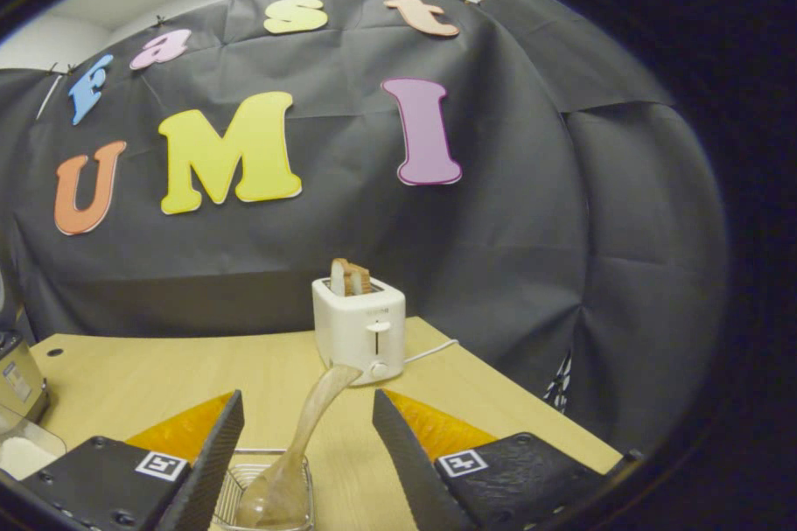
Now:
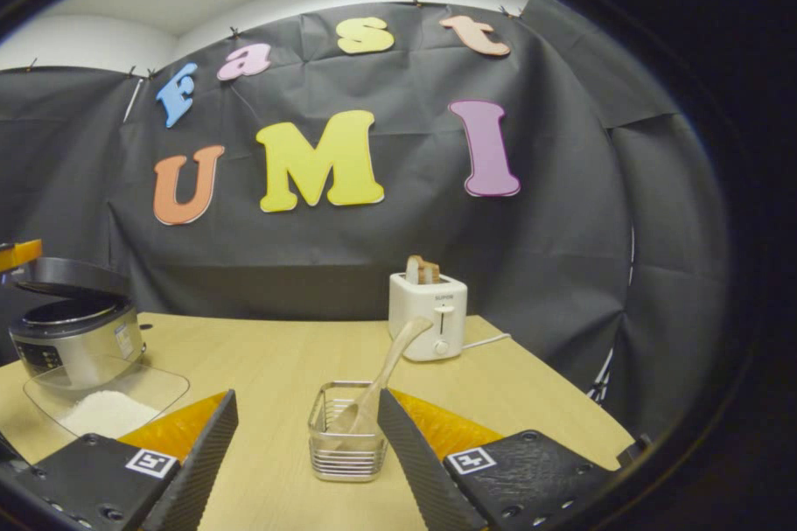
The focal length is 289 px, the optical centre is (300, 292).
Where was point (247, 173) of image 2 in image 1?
[148, 170]
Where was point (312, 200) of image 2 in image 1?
[219, 198]
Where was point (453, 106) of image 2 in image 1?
[386, 84]
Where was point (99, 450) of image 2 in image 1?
on the gripper
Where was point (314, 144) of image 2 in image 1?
[221, 132]
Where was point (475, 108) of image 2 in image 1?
[412, 87]
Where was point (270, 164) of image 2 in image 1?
[172, 159]
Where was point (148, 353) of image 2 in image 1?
[52, 388]
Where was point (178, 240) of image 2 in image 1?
[78, 252]
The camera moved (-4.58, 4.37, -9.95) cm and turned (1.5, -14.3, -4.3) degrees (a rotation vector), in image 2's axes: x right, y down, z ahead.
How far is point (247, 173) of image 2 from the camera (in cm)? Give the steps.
Same point in image 1: (148, 170)
Lens distortion: too large to triangulate
Depth by eye ≈ 82.8 cm
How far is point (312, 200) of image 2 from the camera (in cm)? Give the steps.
Same point in image 1: (219, 198)
Lens distortion: too large to triangulate
Depth by eye ≈ 75.1 cm
